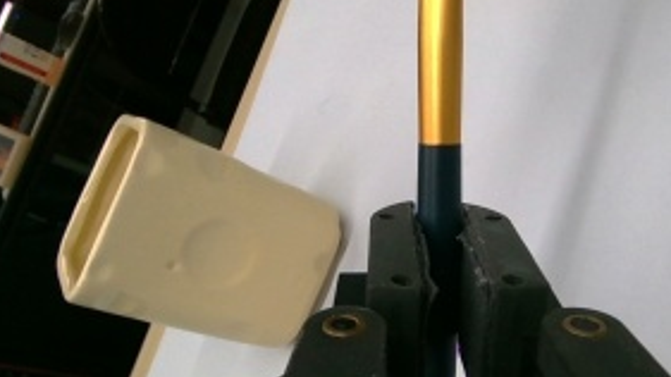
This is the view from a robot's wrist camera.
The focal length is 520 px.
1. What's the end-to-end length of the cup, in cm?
13.2
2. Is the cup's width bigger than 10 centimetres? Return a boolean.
False
